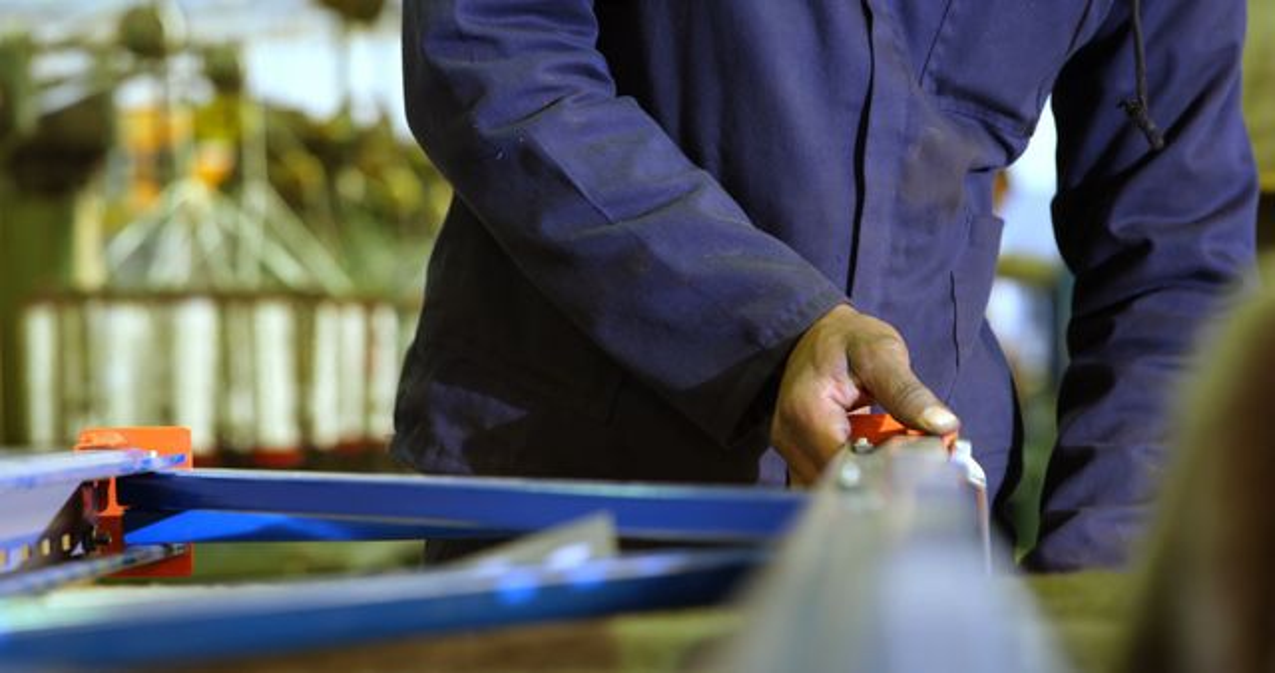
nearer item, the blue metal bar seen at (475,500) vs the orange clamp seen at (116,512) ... blue metal bar
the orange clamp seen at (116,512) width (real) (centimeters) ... 6.5
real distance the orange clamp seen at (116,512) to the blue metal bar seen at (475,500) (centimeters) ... 40.7
